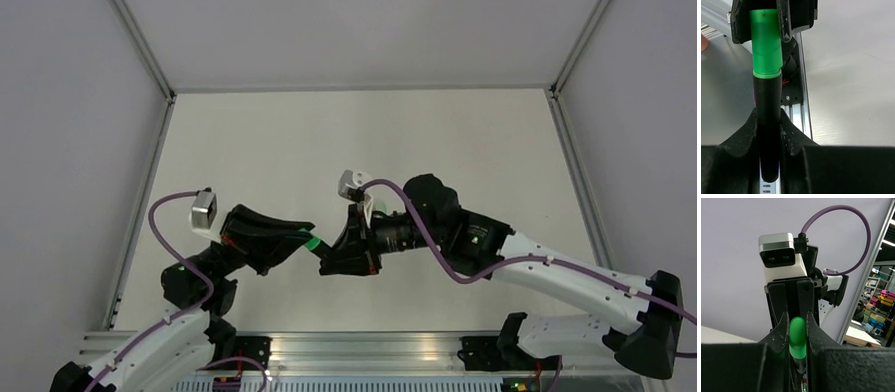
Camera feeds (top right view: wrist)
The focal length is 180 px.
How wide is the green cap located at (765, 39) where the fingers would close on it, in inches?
The green cap located at (765, 39) is approximately 0.6 in in width.
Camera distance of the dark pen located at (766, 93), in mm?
The dark pen located at (766, 93) lies at roughly 96 mm from the camera.
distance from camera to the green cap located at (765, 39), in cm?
The distance from the camera to the green cap located at (765, 39) is 8.4 cm.
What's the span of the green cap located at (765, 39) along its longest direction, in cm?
Lengthwise, the green cap located at (765, 39) comes in at around 3.2 cm.
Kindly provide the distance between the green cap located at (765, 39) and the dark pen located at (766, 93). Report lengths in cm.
The green cap located at (765, 39) and the dark pen located at (766, 93) are 2.8 cm apart.
